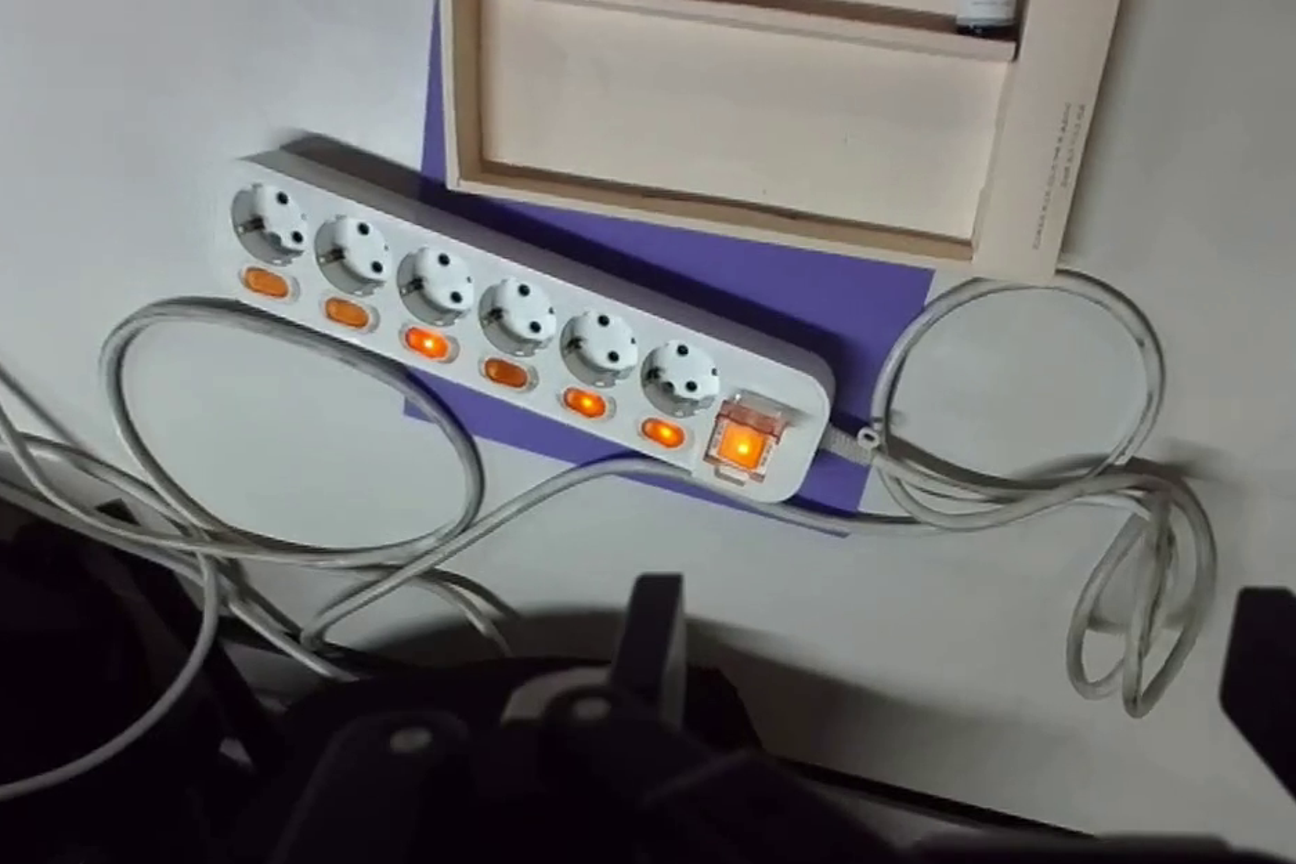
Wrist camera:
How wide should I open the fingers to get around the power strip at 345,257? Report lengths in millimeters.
About 78 mm

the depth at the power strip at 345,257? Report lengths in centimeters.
About 50.8 cm

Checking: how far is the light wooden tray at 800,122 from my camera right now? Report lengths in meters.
About 0.470 m

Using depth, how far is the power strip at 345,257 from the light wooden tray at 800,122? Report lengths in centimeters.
About 23.6 cm

